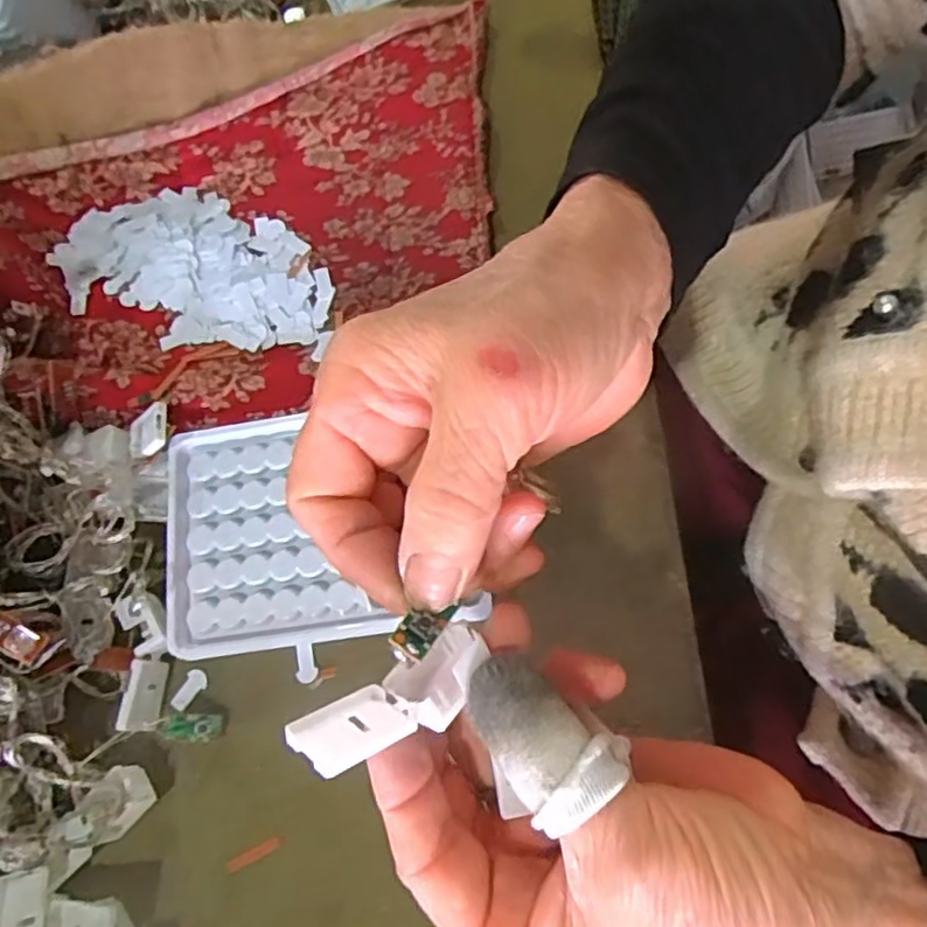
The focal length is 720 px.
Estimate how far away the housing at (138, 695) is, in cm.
28.5
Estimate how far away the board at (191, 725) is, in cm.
28.2
